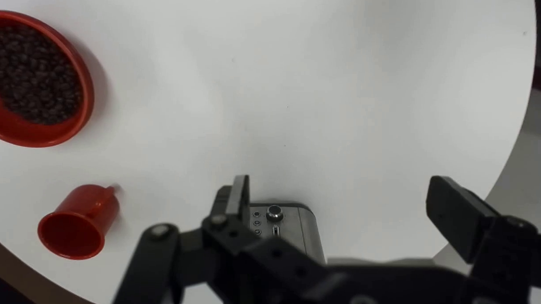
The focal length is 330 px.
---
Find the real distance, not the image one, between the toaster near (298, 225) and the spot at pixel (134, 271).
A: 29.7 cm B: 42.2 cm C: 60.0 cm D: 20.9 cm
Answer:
B
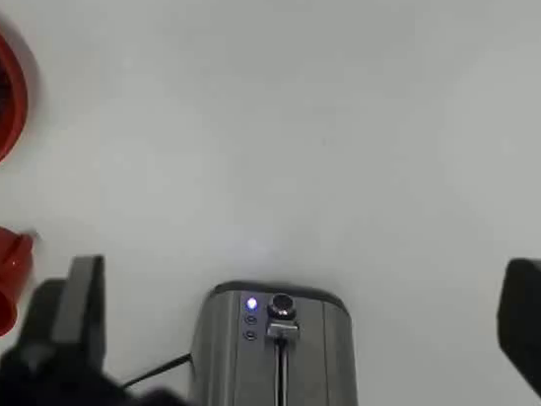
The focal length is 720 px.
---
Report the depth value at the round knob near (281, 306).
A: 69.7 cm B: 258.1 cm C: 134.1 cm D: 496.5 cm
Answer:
A
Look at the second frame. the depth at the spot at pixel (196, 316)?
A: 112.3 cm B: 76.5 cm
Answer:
B
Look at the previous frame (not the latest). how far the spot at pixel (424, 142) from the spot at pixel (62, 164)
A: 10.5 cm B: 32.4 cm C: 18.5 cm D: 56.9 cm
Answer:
D
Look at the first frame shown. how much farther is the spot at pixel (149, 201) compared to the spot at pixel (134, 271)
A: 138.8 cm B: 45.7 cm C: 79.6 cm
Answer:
B
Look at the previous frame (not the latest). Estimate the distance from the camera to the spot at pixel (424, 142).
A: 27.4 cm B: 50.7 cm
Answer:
B
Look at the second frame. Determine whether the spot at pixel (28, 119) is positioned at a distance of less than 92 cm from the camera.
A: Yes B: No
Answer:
A
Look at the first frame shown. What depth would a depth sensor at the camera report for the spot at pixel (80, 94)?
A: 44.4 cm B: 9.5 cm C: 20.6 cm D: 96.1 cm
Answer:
A
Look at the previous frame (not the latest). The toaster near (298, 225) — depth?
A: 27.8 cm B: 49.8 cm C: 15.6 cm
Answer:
B
